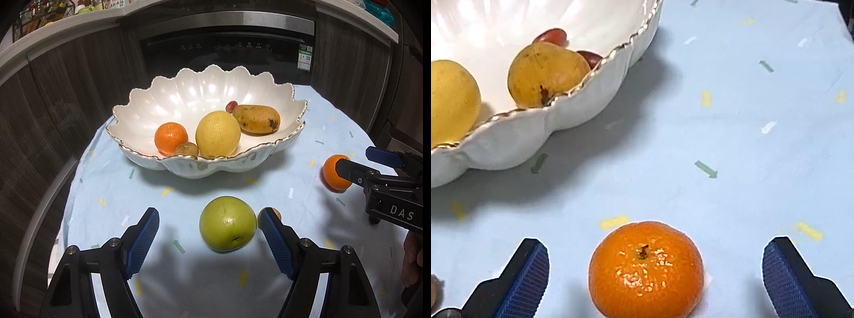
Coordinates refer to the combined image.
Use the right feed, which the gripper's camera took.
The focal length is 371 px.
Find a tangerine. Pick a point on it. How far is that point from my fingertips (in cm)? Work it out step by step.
Where the fingertips would meet: at (658, 247), depth ≈ 12.9 cm
Tangerine: at (644, 276), depth ≈ 12.9 cm
Ahead = object depth - fingertip depth = 12.9 - 12.9 = 0.0 cm
Right of the fingertips ≈ -0.5 cm
Down from the fingertips ≈ 1.1 cm
Distance = sqrt(ahead^2 + right^2 + down^2) = sqrt(0.0^2 + (-0.5)^2 + 1.1^2) = 1.2 cm
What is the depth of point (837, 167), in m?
0.195
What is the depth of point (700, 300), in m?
0.152
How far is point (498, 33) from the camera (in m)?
0.310
